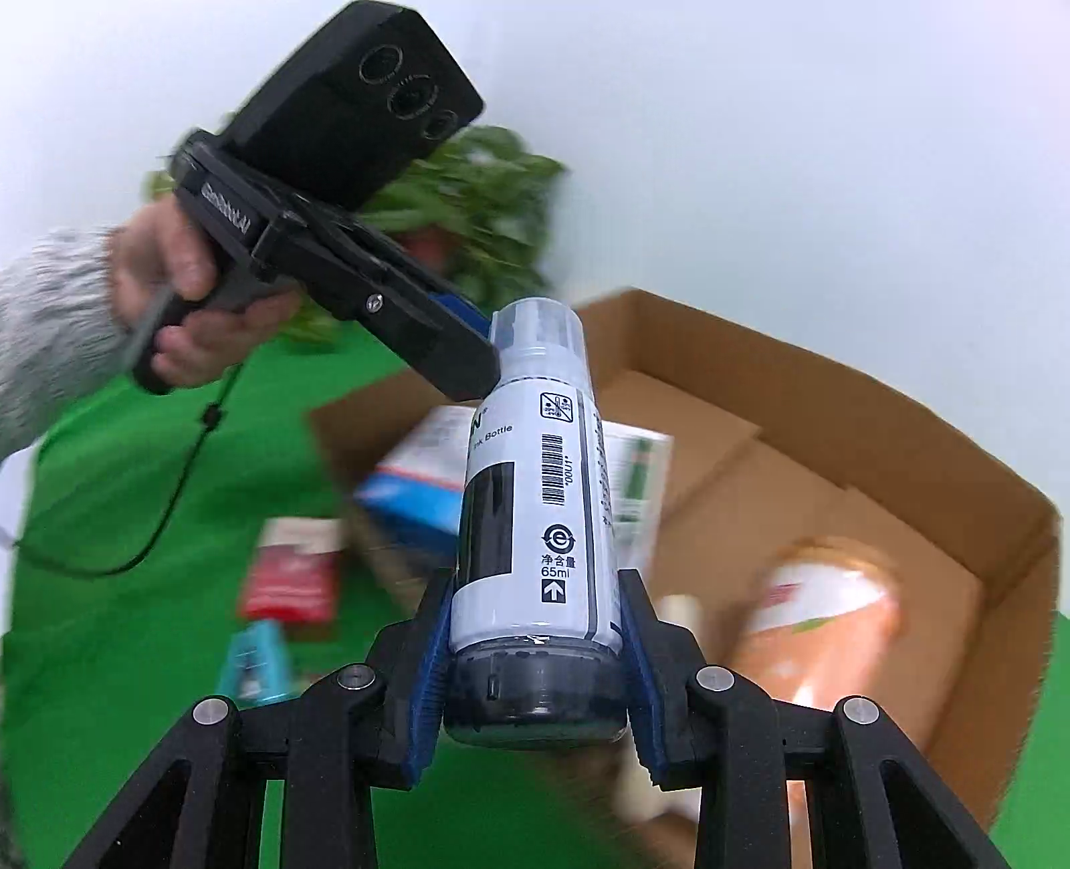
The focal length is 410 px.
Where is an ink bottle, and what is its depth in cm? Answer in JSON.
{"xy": [535, 522], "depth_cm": 10.3}
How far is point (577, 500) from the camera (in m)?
0.110
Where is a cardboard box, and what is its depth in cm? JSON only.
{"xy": [835, 455], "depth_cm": 33.1}
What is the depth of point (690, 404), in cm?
42.3
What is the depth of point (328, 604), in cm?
19.8
